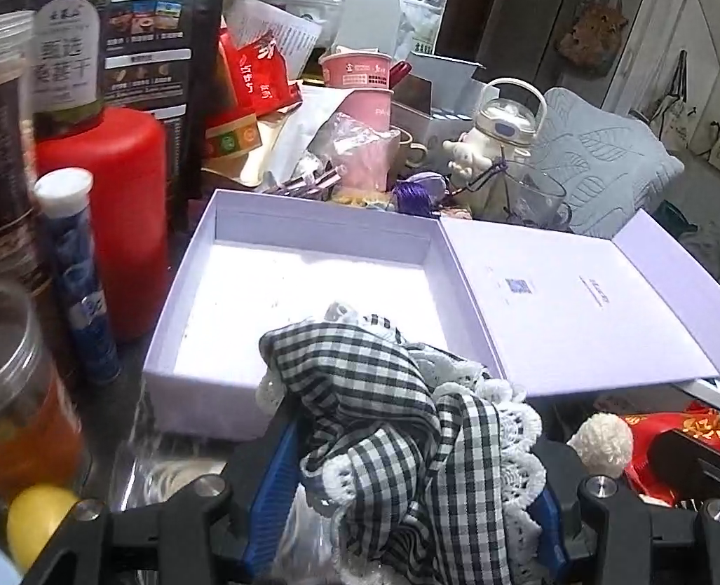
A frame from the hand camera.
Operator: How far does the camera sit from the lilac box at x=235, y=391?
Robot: around 22.5 cm
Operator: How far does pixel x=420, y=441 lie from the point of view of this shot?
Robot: around 9.0 cm
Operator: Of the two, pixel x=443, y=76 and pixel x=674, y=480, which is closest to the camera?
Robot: pixel x=674, y=480
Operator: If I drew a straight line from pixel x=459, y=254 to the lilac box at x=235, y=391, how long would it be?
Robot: around 23.0 cm
